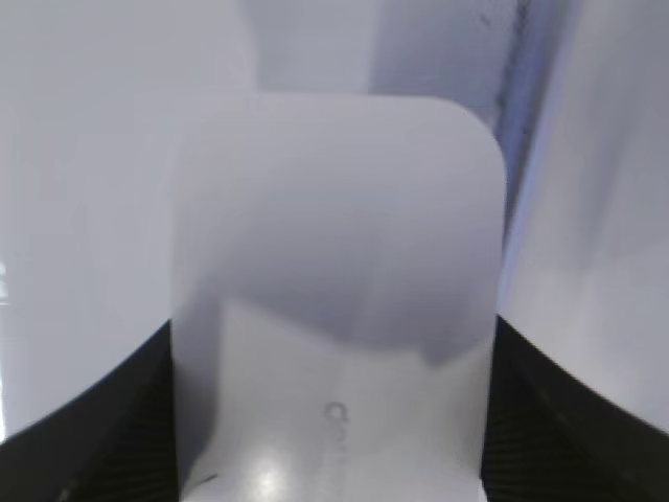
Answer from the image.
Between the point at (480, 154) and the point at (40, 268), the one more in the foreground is the point at (480, 154).
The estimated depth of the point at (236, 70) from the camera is 0.17 m.
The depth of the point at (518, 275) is 0.20 m.
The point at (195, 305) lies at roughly 0.09 m from the camera.
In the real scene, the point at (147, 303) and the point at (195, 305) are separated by 0.11 m, point to point.
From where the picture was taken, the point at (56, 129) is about 0.17 m away.
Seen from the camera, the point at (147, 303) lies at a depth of 0.19 m.
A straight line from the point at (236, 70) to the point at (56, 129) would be 0.06 m long.
